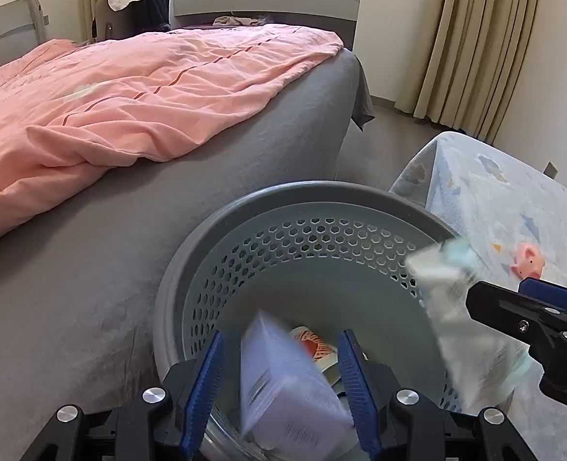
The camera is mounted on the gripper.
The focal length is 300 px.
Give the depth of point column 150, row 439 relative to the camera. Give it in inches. 2.1 in.
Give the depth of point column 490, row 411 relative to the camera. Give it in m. 0.058 m.
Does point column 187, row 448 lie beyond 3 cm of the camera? Yes.
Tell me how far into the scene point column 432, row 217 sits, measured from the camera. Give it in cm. 25.3 cm.
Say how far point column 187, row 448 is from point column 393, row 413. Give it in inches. 2.2 in.
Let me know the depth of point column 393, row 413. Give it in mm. 67 mm.
